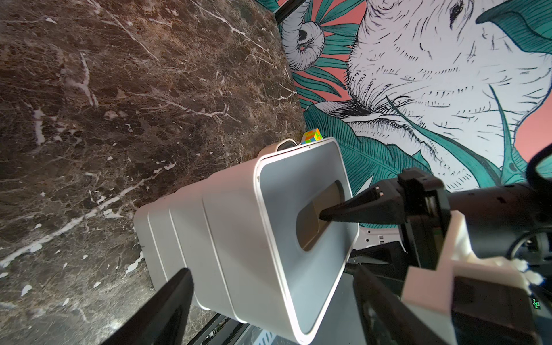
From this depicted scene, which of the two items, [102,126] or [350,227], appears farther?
[102,126]

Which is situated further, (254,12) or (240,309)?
(254,12)

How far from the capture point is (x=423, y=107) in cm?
59.7

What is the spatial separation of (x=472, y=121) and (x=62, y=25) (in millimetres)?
885

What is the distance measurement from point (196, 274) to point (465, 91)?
76.1cm

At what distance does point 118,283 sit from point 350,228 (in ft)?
0.939

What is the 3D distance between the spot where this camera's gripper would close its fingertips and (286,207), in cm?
4.5

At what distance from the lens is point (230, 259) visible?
14.0 centimetres

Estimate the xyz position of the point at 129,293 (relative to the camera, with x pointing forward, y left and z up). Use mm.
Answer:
(245, 180, -150)

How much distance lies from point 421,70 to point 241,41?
0.543 metres

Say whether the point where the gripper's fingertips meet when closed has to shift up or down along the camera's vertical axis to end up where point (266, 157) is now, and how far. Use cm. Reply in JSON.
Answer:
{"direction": "up", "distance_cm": 5.6}

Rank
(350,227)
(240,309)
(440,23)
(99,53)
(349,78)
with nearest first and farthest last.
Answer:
(240,309), (350,227), (99,53), (440,23), (349,78)

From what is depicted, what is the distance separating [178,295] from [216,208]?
0.202 ft

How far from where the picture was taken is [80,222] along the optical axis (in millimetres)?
226

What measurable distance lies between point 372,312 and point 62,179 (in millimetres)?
318

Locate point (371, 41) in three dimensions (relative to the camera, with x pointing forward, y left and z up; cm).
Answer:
(64.5, -33.5, 39.3)

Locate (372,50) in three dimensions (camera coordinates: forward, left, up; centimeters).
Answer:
(64.9, -33.9, 36.7)

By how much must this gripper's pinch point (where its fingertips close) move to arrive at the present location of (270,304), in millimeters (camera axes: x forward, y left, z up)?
(23, 0, -28)

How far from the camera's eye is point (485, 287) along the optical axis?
0.080m

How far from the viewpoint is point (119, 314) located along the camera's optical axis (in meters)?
0.235

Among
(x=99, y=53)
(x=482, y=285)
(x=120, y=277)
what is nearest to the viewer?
(x=482, y=285)

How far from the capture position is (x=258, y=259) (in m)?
0.120

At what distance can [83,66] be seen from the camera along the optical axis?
259 mm

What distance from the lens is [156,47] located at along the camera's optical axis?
34.4 cm

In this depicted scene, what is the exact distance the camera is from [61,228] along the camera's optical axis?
0.213m

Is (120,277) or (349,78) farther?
(349,78)

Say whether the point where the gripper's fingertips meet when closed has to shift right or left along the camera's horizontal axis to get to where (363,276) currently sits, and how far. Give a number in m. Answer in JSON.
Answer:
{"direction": "right", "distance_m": 0.041}
